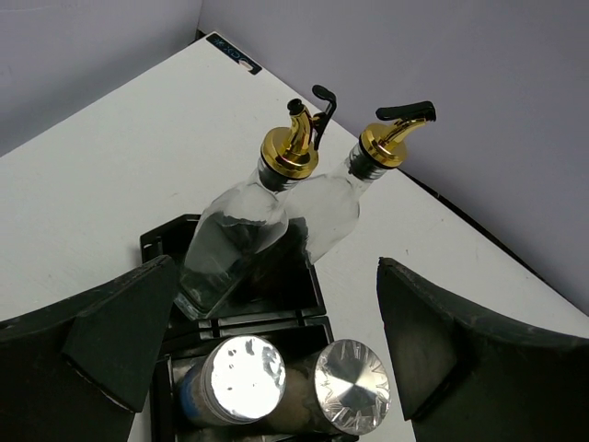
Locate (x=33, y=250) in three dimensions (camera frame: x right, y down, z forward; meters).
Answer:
(-0.261, 0.026, 0.368)

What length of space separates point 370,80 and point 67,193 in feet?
1.664

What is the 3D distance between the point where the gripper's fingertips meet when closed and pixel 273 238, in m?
0.126

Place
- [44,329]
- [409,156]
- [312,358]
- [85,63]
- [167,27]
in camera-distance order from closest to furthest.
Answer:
1. [44,329]
2. [312,358]
3. [85,63]
4. [167,27]
5. [409,156]

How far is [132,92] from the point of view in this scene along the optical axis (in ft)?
1.708

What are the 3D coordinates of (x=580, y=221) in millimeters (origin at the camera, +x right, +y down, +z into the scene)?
(531, -6, 648)

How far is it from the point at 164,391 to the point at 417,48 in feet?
1.941

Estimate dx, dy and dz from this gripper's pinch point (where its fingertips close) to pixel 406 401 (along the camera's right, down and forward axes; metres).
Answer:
(0.042, 0.037, -0.040)

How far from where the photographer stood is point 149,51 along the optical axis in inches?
23.21

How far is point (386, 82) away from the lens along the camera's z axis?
2.057 feet

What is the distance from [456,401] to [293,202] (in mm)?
248

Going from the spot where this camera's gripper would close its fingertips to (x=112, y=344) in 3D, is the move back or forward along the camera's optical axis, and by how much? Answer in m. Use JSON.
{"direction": "back", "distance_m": 0.052}

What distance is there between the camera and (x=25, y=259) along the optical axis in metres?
0.361

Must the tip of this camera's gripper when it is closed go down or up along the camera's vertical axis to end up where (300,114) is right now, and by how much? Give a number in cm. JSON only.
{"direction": "up", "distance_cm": 7.3}

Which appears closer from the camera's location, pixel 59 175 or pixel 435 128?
pixel 59 175

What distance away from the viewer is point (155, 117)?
1.694 ft

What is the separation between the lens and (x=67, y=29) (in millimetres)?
418

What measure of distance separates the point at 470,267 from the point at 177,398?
21.55 inches

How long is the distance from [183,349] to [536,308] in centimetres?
66.3

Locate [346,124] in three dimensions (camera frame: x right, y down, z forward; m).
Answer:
(0.116, -0.196, 0.708)

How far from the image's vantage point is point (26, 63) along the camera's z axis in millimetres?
397

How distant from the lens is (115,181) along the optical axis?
1.452 ft

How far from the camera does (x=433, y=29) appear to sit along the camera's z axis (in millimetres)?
547

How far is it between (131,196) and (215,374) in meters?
0.278

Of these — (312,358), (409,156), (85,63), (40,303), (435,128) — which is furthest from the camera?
(409,156)

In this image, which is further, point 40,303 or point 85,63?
point 85,63

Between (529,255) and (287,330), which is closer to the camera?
(287,330)
